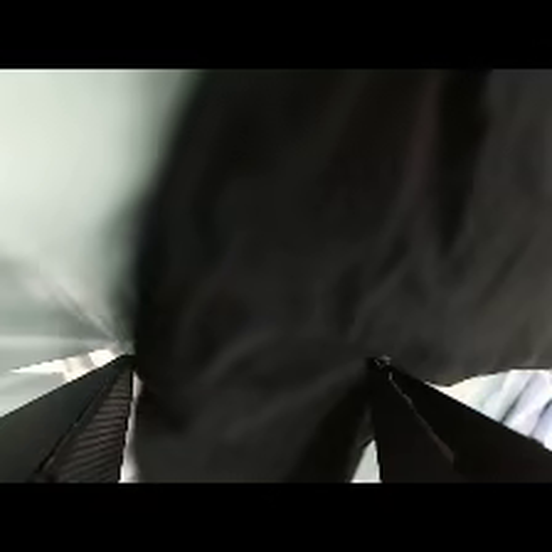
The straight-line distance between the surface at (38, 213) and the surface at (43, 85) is 2.8 centimetres.
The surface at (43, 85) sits 11.7 centimetres from the camera.
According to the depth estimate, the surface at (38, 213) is 13.1 centimetres from the camera.
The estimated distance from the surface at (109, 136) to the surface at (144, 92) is 1.3 centimetres.
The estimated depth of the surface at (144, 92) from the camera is 13.2 centimetres.
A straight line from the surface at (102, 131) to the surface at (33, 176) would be 1.8 centimetres long.
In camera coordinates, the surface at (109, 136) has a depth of 13.2 centimetres.
